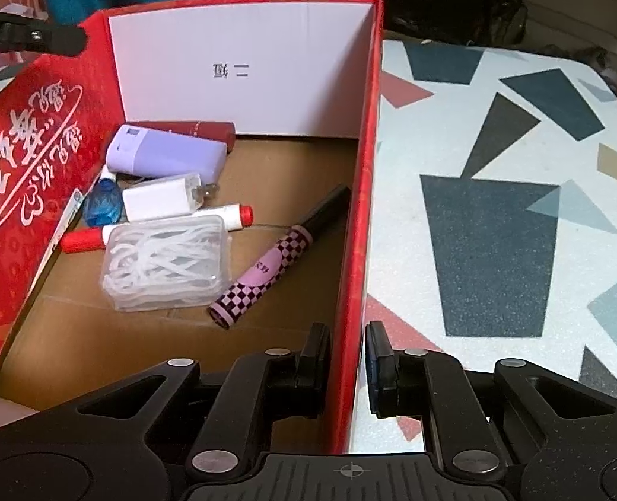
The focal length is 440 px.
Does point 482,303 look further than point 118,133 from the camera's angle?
No

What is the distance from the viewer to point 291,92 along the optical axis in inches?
12.58

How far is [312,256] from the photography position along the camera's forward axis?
10.84 inches

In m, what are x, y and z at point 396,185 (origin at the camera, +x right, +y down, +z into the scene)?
(0.065, -0.048, 0.323)

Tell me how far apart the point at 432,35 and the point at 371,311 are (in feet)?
2.37

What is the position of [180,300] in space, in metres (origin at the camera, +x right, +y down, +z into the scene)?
(-0.075, 0.030, 0.252)

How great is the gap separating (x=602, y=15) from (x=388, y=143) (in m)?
0.89

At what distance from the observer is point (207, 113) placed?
0.34 metres

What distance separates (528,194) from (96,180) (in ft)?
1.11

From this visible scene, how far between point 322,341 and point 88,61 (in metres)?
0.29

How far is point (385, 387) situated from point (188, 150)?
0.26 m

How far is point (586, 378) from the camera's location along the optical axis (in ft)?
0.70

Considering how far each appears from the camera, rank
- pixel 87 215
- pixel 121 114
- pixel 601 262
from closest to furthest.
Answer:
pixel 601 262 < pixel 87 215 < pixel 121 114

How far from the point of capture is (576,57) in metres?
0.88

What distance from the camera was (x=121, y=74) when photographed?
0.33m

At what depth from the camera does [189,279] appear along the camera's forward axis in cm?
25.4

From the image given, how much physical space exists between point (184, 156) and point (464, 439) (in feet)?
0.93

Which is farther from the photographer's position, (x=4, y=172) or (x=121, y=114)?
(x=121, y=114)

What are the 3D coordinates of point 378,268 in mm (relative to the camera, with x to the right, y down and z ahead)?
(44, 12, 275)

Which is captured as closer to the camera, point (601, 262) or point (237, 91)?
point (601, 262)

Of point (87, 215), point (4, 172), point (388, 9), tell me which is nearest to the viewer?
point (4, 172)

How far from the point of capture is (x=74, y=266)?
0.909ft

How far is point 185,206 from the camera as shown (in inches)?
11.01
